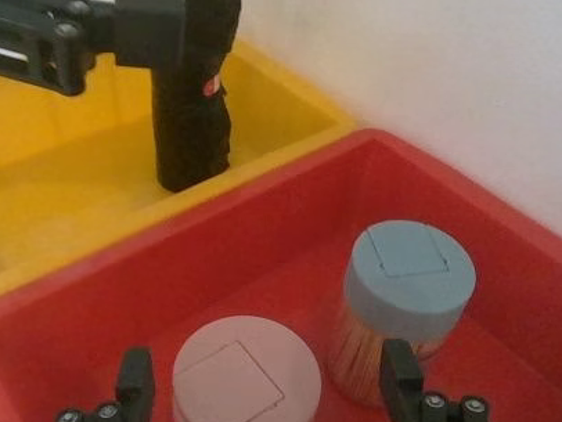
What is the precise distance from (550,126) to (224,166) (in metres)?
0.190

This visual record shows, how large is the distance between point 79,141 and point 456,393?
298mm

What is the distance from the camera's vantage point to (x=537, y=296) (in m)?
0.268

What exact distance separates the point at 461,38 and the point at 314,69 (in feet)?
0.349

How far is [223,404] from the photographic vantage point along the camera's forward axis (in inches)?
6.65

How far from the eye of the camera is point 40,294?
0.209 m

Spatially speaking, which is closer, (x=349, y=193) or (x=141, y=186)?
(x=349, y=193)

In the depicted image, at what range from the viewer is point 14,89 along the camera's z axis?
34.1 centimetres

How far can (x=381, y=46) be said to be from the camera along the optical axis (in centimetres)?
31.5

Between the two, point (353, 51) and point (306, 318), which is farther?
point (353, 51)

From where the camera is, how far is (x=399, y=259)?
224mm

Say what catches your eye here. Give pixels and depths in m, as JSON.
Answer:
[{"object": "jar", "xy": [230, 396], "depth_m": 0.171}]

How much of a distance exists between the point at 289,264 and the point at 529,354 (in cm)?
13.4

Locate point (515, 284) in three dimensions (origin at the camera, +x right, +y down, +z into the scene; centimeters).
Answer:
(11.5, 3.6, 27.5)

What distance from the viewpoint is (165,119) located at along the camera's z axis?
0.326 metres

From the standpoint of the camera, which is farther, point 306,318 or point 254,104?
point 254,104

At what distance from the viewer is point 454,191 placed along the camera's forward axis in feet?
0.932

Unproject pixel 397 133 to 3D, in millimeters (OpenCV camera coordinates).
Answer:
(68, -45, 329)
